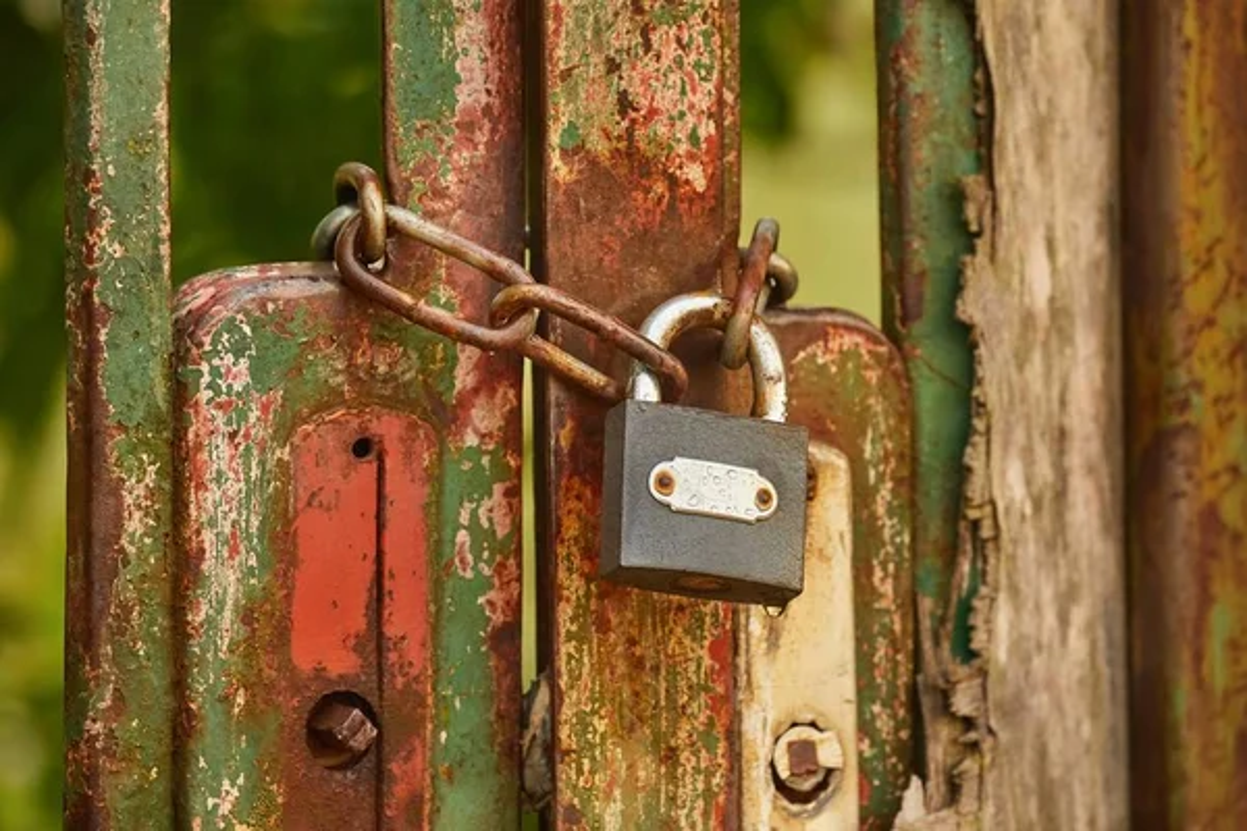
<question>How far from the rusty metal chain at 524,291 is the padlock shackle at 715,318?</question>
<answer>7.1 cm</answer>
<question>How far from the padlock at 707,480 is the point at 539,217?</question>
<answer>11.3 cm</answer>
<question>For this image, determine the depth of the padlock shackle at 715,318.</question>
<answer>85.7 cm</answer>
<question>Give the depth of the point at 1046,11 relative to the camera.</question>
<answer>96.2 cm</answer>
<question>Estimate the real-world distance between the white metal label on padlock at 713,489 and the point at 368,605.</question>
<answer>11.9 cm</answer>
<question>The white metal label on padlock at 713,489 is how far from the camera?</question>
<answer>82.0 cm</answer>
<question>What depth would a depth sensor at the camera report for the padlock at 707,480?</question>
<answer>82.0 cm</answer>
